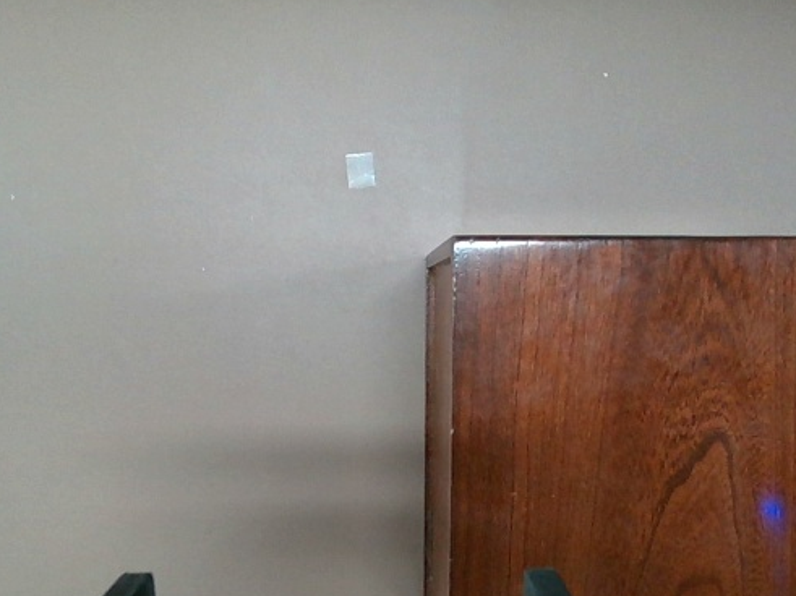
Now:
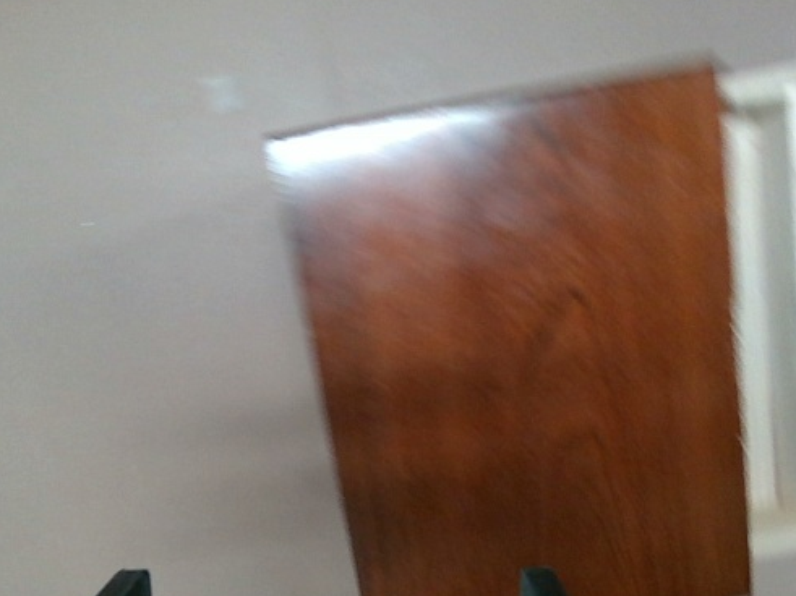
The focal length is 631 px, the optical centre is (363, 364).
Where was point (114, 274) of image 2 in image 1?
[218, 321]
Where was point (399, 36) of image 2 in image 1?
[540, 145]
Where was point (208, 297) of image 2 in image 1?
[306, 359]
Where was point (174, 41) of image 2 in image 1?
[324, 113]
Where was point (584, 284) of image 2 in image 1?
[730, 428]
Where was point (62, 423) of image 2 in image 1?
[134, 458]
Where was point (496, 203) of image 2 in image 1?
[658, 335]
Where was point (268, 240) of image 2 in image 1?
[377, 314]
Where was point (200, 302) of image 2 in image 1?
[297, 362]
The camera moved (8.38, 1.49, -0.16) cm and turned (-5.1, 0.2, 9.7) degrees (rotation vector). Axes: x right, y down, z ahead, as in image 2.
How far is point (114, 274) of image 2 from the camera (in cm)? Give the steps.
In image 1: (218, 321)
Lens distortion: small
Without the rotation = (218, 321) rotated by (5.1, -0.2, -9.7) degrees = (204, 290)
Parallax in x = 204 - 114 = 90 px
Pixels from centre = 204 - 363 = -159 px
Depth = (focal length * move right - pixels from centre * move ahead) / parallax = (631 * 8.38 - (-159) * (-0.16)) / 90 = (5287.78 - 25.44) / 90 = 5262.34 / 90 = 58.5 cm
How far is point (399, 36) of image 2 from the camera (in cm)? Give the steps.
In image 1: (540, 145)
Lens distortion: small
Without the rotation = (540, 145) rotated by (5.1, -0.2, -9.7) degrees = (499, 52)
Parallax in x = 499 - 399 = 100 px
Pixels from centre = 499 - 363 = 136 px
Depth = (focal length * move right - pixels from centre * move ahead) / parallax = (631 * 8.38 - 136 * (-0.16)) / 100 = (5287.78 - (-21.76)) / 100 = 5309.54 / 100 = 53.1 cm
